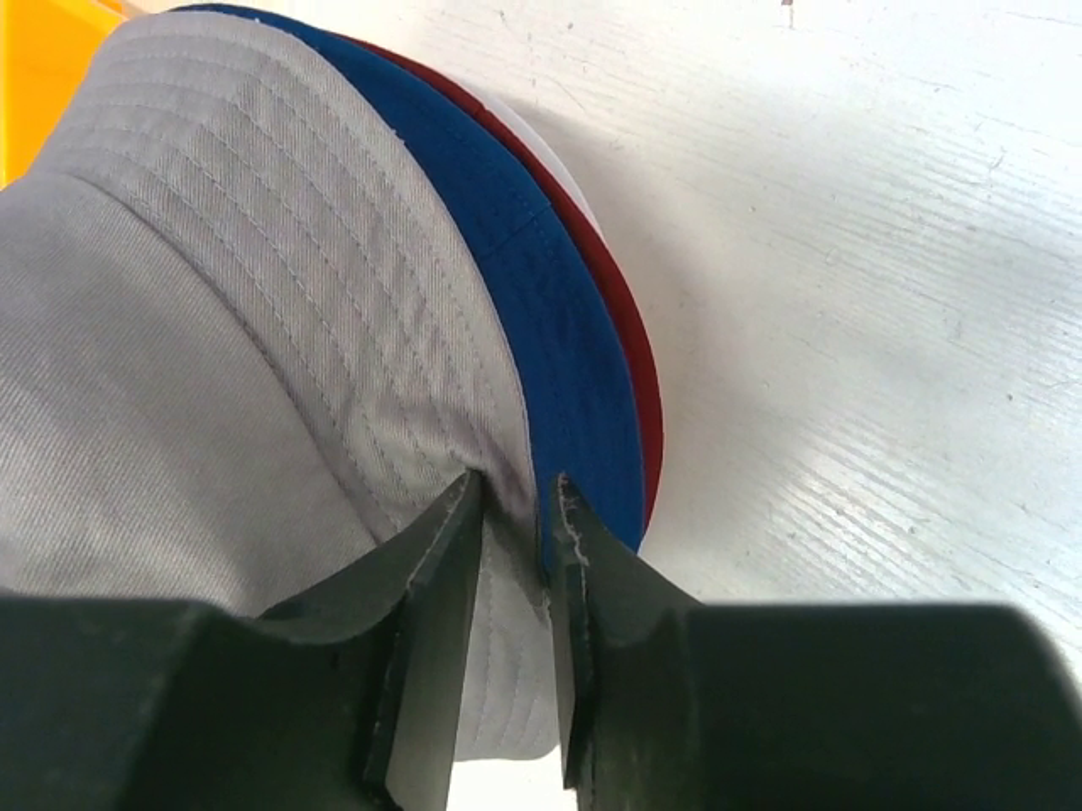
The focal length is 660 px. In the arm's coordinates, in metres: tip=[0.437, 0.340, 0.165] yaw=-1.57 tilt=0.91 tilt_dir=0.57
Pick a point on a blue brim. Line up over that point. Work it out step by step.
Blue brim: pixel (567, 338)
Where the gripper would land: (513, 489)
Gap right in the picture ≈ -0.001 m
Gap up in the picture ≈ 0.033 m
Picture right, in the arm's axes = (cos(yaw), sin(yaw)) = (cos(-1.57), sin(-1.57)) = (0.001, -1.000)
Picture up, in the arm's axes = (-sin(yaw), cos(yaw)) = (1.000, 0.001)
Move = gap right × picture right + gap up × picture up = -0.001 × (0.001, -1.000) + 0.033 × (1.000, 0.001) = (0.033, 0.001) m
New position = tip + move = (0.437, 0.340) + (0.033, 0.001) = (0.470, 0.341) m
Distance to move = √(0.033² + 0.001²) = 0.033 m
Lined up before the move (within 0.02 m)? 0.033 ≥ 0.02, so no
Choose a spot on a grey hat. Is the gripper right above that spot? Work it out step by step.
Grey hat: pixel (222, 288)
Where the gripper would land: (513, 489)
Gap right in the picture ≈ -0.045 m
Gap up in the picture ≈ 0.044 m
Picture right, in the arm's axes = (cos(yaw), sin(yaw)) = (cos(-1.57), sin(-1.57)) = (0.001, -1.000)
Picture up, in the arm's axes = (-sin(yaw), cos(yaw)) = (1.000, 0.001)
Move = gap right × picture right + gap up × picture up = -0.045 × (0.001, -1.000) + 0.044 × (1.000, 0.001) = (0.044, 0.045) m
New position = tip + move = (0.437, 0.340) + (0.044, 0.045) = (0.481, 0.385) m
Distance to move = √(0.044² + 0.045²) = 0.063 m
Lined up (within 0.02 m)? 0.063 ≥ 0.02, so no
